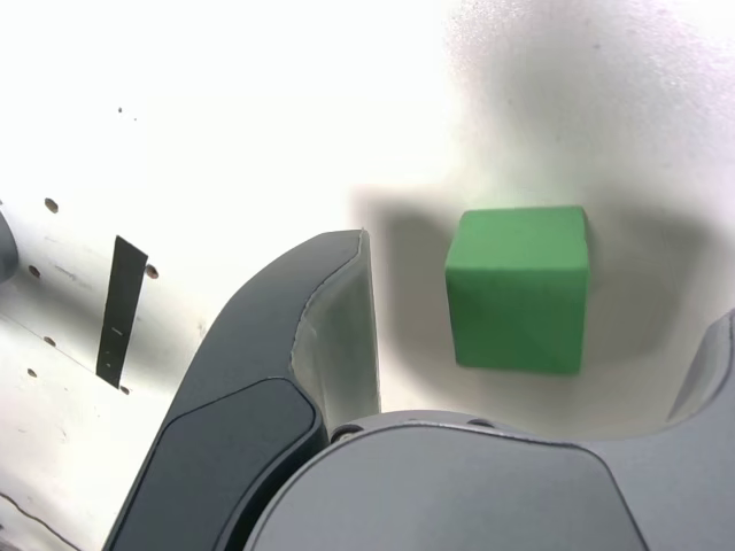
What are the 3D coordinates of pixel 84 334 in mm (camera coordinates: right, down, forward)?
(-190, 40, 303)

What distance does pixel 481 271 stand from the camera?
0.417ft

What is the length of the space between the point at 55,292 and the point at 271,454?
29.0 cm

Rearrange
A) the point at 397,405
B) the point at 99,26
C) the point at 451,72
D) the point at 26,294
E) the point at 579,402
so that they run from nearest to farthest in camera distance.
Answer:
the point at 451,72, the point at 99,26, the point at 579,402, the point at 397,405, the point at 26,294

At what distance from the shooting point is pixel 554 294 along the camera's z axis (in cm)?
12.4

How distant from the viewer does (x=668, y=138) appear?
0.130 m

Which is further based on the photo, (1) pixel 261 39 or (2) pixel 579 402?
(2) pixel 579 402

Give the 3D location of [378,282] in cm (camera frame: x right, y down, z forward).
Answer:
(0.6, 0.3, 19.6)

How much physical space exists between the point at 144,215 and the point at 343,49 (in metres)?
0.134

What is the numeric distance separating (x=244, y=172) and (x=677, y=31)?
0.151m

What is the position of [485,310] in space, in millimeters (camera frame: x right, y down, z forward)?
(36, 10, 133)

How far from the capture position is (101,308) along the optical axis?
0.911ft

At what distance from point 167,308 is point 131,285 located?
0.079 ft

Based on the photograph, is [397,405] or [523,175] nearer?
[523,175]

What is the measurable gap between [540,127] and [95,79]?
178 mm

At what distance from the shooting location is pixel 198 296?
0.241m

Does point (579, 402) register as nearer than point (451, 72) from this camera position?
No

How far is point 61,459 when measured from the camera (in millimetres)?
452

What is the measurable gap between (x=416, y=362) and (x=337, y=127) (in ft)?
0.371

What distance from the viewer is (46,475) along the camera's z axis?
0.499m

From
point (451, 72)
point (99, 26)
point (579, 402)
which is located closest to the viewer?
point (451, 72)

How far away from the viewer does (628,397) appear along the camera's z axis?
0.605 feet

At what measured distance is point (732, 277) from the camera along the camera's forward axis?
0.478ft
